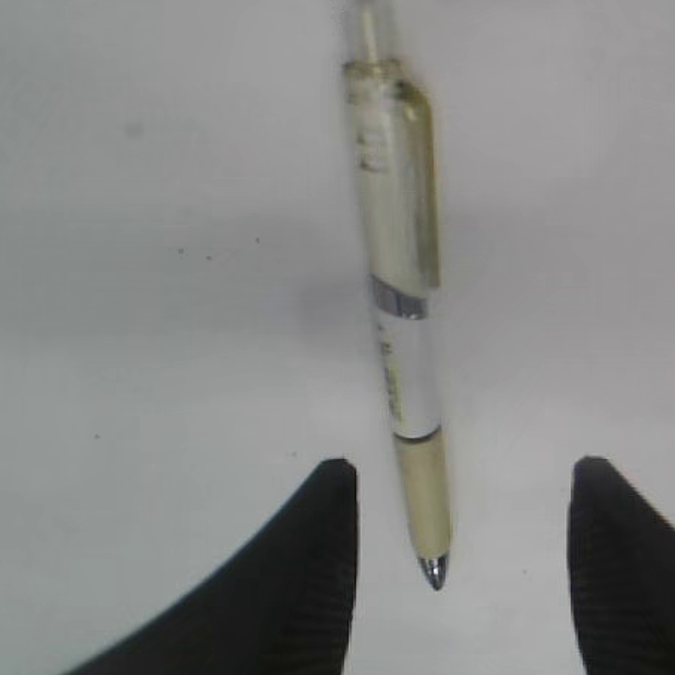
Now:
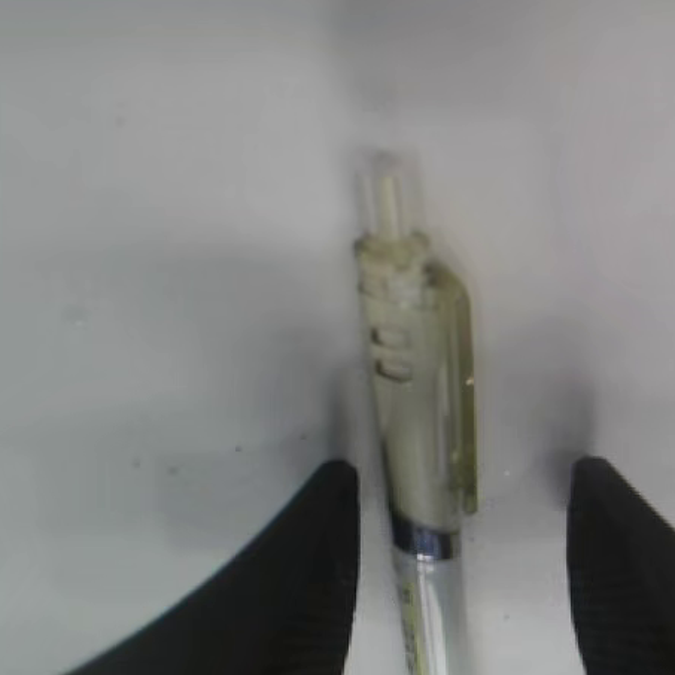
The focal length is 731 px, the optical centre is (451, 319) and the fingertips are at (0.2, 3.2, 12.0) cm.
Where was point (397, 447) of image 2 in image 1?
[376, 226]
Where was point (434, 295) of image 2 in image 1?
[404, 106]
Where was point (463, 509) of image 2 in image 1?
[429, 285]
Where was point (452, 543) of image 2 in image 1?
[422, 306]
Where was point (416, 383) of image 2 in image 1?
[391, 176]
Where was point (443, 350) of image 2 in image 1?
[411, 152]
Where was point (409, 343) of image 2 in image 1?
[384, 143]
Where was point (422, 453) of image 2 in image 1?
[396, 233]
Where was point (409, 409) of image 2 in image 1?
[385, 195]
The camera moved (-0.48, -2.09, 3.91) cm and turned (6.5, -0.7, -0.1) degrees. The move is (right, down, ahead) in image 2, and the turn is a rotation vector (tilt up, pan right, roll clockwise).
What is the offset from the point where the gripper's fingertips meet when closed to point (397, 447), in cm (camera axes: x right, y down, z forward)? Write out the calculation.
Same point in image 1: (376, 226)
Lens distortion: small
With the camera's turn undone = (376, 226) rotated by (-6.5, 0.7, 0.1) degrees = (386, 309)
Disparity in y = 309 - 447 = -138 px
Pixels from centre = 309 - 319 = -10 px
Depth = (focal length · move down - pixels from centre · move ahead) / disparity = (731 · (-2.09) - (-10) · 3.91) / (-138) = (-1527.79 - (-39.1)) / (-138) = -1488.69 / (-138) = 10.8 cm
Right of the camera = (x - centre x) · depth / focal length = (397 - 451) · 10.8 / 731 = -0.8 cm
Down from the camera = (y - centre y) · depth / focal length = (447 - 319) · 10.8 / 731 = 1.9 cm
From the fingertips = (right, down, depth) - fingertips = (-0.8, 1.9, 10.8) - (0.2, 3.2, 12.0) = (-1.0, -1.3, -1.2) cm
Is that point where the fingertips would close? maybe
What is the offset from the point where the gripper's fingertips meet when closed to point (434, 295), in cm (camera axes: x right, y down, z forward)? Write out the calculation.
Same point in image 1: (404, 106)
Lens distortion: small
With the camera's turn undone = (404, 106) rotated by (-6.5, 0.7, 0.1) degrees = (414, 193)
Disparity in y = 193 - 295 = -102 px
Pixels from centre = 193 - 319 = -126 px
Depth = (focal length · move down - pixels from centre · move ahead) / disparity = (731 · (-2.09) - (-126) · 3.91) / (-102) = (-1527.79 - (-492.66)) / (-102) = -1035.13 / (-102) = 10.1 cm
Right of the camera = (x - centre x) · depth / focal length = (434 - 451) · 10.1 / 731 = -0.2 cm
Down from the camera = (y - centre y) · depth / focal length = (295 - 319) · 10.1 / 731 = -0.3 cm
From the fingertips = (right, down, depth) - fingertips = (-0.2, -0.3, 10.1) - (0.2, 3.2, 12.0) = (-0.4, -3.5, -1.9) cm
Is that point where the fingertips would close? no
